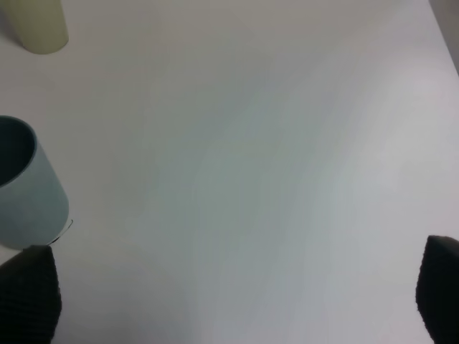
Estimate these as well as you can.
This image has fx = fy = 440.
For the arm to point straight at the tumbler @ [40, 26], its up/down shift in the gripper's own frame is 4.2 cm up.
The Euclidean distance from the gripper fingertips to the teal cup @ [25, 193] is 17.8 cm.
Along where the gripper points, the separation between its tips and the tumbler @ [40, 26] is 33.1 cm.
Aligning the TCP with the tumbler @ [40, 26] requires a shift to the left.
